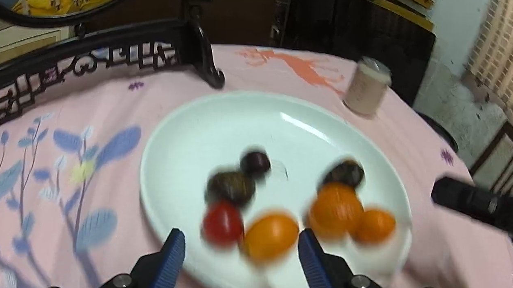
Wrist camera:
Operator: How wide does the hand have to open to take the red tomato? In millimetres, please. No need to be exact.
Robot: Best guess: 29 mm.
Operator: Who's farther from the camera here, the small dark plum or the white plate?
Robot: The farther one is the white plate.
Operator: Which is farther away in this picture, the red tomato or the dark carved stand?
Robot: My answer is the dark carved stand.
